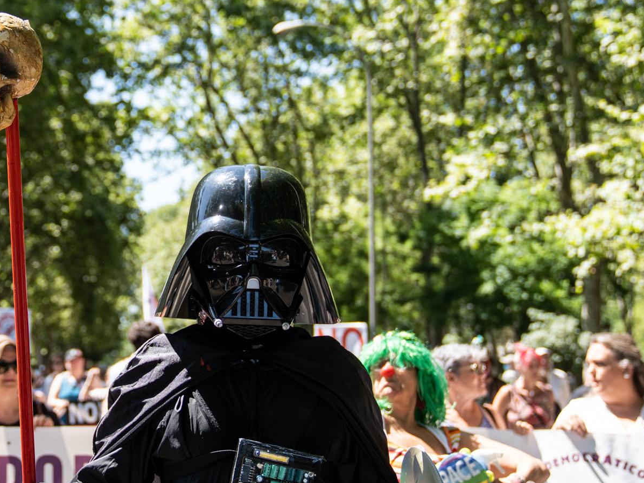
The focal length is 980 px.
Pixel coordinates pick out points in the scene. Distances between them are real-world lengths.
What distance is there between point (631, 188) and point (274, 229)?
40.4ft

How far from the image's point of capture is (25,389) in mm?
2318

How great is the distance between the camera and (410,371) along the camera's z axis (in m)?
4.20

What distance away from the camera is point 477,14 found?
16614 millimetres

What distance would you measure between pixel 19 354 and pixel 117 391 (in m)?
0.30

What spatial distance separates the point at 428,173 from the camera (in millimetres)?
24693

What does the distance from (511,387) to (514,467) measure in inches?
122

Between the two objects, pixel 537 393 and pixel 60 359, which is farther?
pixel 60 359

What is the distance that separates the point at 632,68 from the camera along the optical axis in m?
15.2

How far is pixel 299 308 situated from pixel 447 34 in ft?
49.7

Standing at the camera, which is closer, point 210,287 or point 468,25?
point 210,287

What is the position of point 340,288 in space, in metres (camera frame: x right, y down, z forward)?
(0.49, 1.30, 26.96)

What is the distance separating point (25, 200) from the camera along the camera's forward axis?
73.8 feet

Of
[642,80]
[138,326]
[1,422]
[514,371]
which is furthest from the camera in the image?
[642,80]

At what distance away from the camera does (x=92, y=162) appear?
78.6ft

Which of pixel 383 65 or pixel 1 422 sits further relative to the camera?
pixel 383 65

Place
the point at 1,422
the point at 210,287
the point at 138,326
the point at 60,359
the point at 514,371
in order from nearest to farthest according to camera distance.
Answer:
the point at 210,287 → the point at 1,422 → the point at 138,326 → the point at 514,371 → the point at 60,359

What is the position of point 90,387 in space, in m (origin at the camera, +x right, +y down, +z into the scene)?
(-2.45, 1.55, 10.18)

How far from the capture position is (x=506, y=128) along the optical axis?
16.3 meters

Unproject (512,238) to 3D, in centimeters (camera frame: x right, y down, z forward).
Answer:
(310, -4, 1635)

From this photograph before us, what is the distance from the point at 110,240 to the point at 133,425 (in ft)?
73.4

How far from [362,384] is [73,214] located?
2268cm

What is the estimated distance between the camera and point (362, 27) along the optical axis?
2161cm
